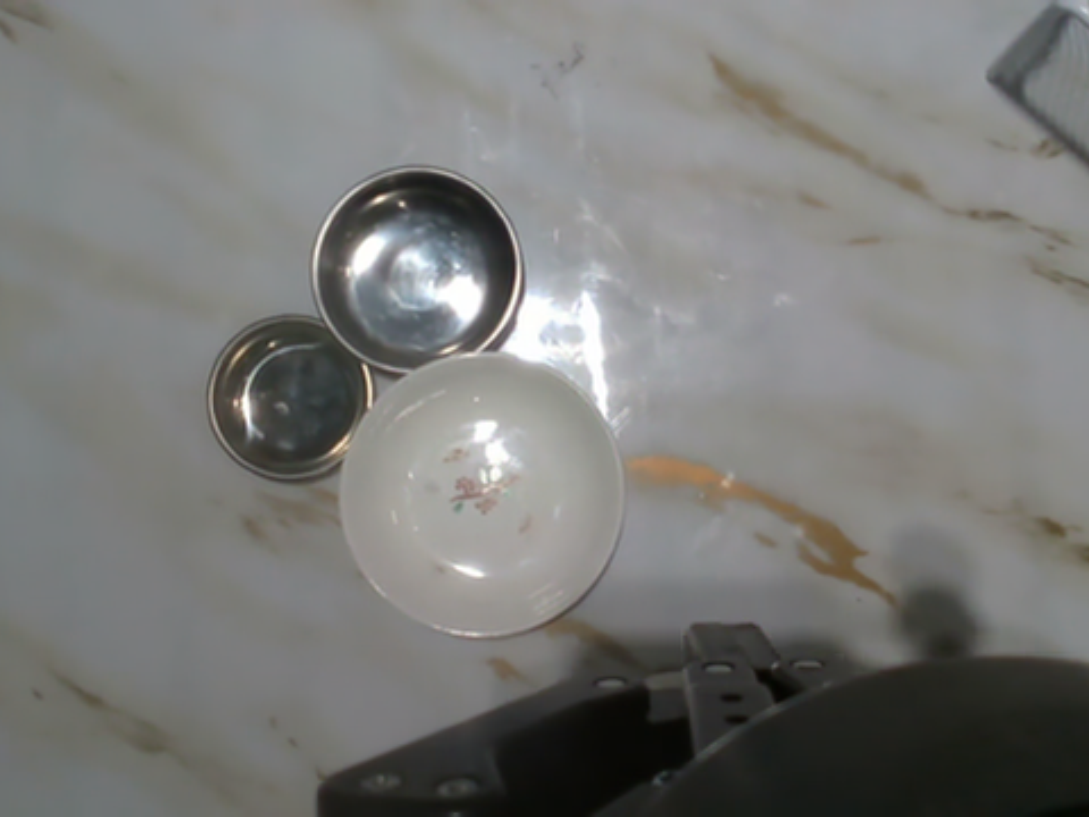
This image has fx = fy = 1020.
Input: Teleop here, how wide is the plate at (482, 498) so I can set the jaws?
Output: 10.4 cm
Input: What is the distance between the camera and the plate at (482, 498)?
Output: 38.1 cm
